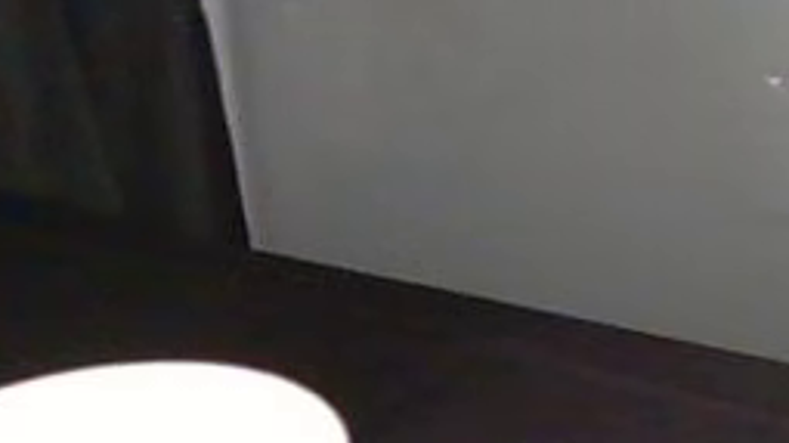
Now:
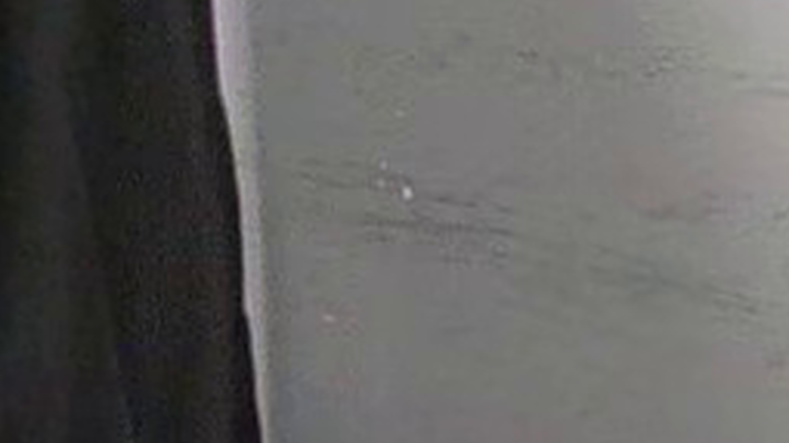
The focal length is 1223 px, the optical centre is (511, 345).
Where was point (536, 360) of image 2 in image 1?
[507, 13]
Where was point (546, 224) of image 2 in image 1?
out of view
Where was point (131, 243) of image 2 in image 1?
out of view
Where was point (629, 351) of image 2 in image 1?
out of view
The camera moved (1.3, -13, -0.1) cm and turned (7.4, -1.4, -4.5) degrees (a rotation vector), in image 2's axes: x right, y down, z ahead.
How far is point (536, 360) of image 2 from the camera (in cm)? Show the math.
In image 1: (507, 13)
Lens distortion: small
Without the rotation = (507, 13) rotated by (-7.4, 1.4, 4.5) degrees = (556, 179)
Shift in y = 179 − 360 = -181 px
Pixels from centre = 179 − 345 = -166 px
Depth = (focal length × move down − pixels from centre × move ahead) ÷ shift = (1223 × (-13) − (-166) × (-0.1)) ÷ (-181) = (-15899 − 16.6) ÷ (-181) = -15915.6 ÷ (-181) = 87.9 cm
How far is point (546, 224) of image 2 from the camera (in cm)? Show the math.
In image 1: out of view, so can't triangulate
Estimated depth ≈ 84.2 cm
